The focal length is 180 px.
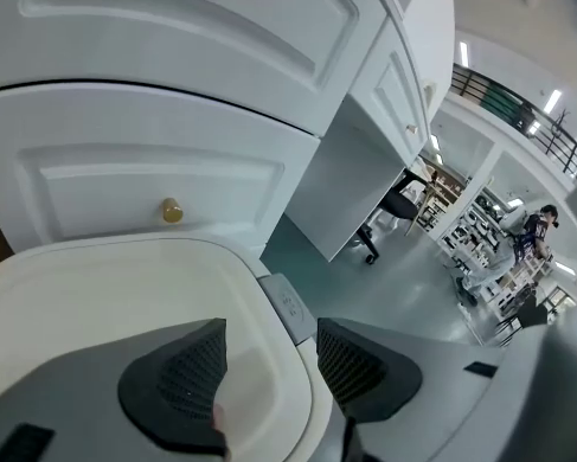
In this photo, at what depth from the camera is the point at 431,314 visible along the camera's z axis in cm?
115.2

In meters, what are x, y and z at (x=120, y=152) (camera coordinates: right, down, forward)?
(-0.143, -0.069, 0.108)

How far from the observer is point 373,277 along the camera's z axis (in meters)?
1.106

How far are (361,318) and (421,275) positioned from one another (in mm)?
1276

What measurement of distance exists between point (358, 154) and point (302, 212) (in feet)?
1.510

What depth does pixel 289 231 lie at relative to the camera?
1.041m

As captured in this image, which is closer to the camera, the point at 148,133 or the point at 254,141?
the point at 148,133

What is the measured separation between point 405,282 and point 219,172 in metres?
1.578

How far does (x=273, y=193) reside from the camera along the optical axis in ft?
0.909

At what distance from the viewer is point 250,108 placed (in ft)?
0.525

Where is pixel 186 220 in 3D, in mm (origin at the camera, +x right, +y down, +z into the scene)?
(-131, -13, 208)

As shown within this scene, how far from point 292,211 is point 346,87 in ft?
3.097

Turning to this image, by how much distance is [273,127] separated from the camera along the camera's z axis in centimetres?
19.2

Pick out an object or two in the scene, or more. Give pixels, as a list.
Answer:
- bin lid (71, 307)

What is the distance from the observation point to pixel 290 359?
4.24 inches

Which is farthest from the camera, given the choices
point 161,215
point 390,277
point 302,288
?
point 390,277

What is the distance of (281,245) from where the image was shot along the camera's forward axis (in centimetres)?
90.8

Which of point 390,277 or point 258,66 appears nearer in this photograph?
point 258,66
